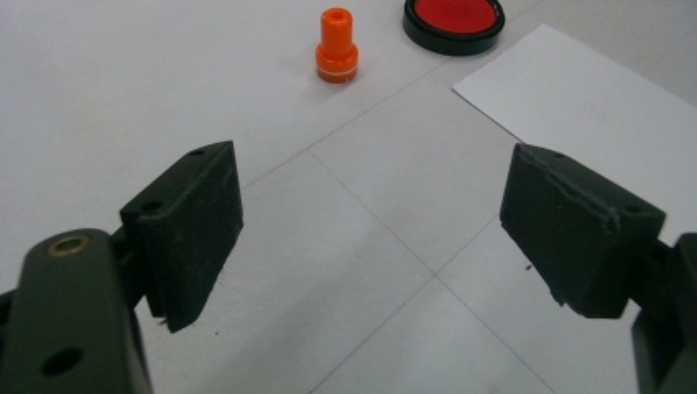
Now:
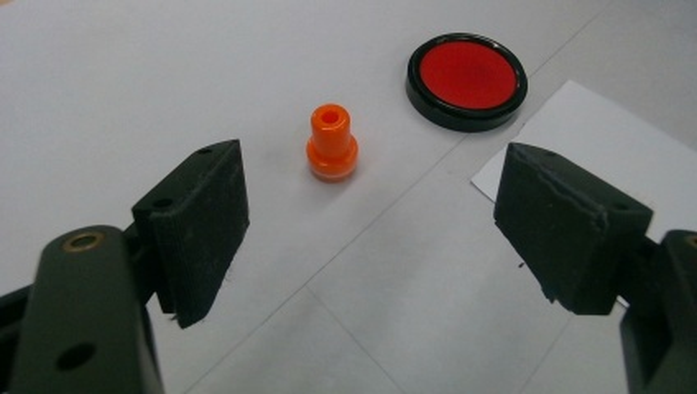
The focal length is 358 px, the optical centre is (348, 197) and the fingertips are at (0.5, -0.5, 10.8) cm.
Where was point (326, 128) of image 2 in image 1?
[333, 21]
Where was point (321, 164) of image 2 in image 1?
[327, 62]
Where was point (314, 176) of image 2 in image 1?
[321, 77]
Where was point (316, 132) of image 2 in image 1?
[324, 29]
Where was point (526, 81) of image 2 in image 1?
[504, 15]
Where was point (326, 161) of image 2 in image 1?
[331, 59]
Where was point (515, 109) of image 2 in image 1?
[494, 35]
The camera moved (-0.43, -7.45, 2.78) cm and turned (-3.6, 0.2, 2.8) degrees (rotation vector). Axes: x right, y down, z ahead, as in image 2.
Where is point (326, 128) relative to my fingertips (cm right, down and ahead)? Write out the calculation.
Same point in image 1: (333, 21)
Lens distortion: small
Corrected for the turn = (333, 21) rotated by (3.6, -0.2, -2.8) degrees = (322, -7)
Parallax in y = -7 - 128 = -135 px
Pixels from centre = -7 - 197 = -204 px
Depth = (focal length * move down - pixels from centre * move ahead) / parallax = (358 * (-7.45) - (-204) * 2.78) / (-135) = (-2667.1 - (-567.12)) / (-135) = -2099.98 / (-135) = 15.6 cm
Right of the camera = (x - centre x) * depth / focal length = (326 - 348) * 15.6 / 358 = -1.0 cm
Down from the camera = (y - centre y) * depth / focal length = (128 - 197) * 15.6 / 358 = -3.0 cm
From the fingertips = (right, down, depth) - fingertips = (-1.0, -3.0, 15.6) - (0.5, -0.5, 10.8) = (-1.5, -2.5, 4.8) cm
Between the fingers? no
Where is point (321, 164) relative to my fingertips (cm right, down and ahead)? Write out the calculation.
Same point in image 1: (327, 62)
Lens distortion: small
Corrected for the turn = (327, 62) rotated by (3.6, -0.2, -2.8) degrees = (318, 37)
Parallax in y = 37 - 164 = -127 px
Pixels from centre = 37 - 197 = -160 px
Depth = (focal length * move down - pixels from centre * move ahead) / parallax = (358 * (-7.45) - (-160) * 2.78) / (-127) = (-2667.1 - (-444.8)) / (-127) = -2222.3 / (-127) = 17.5 cm
Right of the camera = (x - centre x) * depth / focal length = (321 - 348) * 17.5 / 358 = -1.3 cm
Down from the camera = (y - centre y) * depth / focal length = (164 - 197) * 17.5 / 358 = -1.6 cm
From the fingertips = (right, down, depth) - fingertips = (-1.3, -1.6, 17.5) - (0.5, -0.5, 10.8) = (-1.8, -1.1, 6.7) cm
Between the fingers? no
